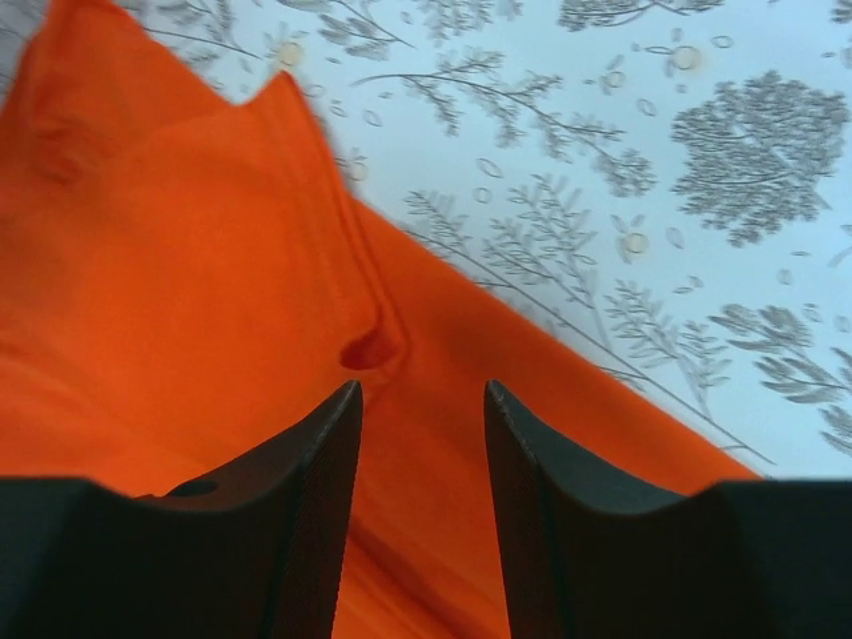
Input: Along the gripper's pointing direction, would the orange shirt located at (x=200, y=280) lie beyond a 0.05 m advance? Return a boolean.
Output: true
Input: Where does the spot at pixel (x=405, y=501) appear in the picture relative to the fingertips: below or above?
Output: below
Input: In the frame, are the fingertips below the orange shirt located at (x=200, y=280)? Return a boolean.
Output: true
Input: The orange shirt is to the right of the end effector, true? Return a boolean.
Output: false
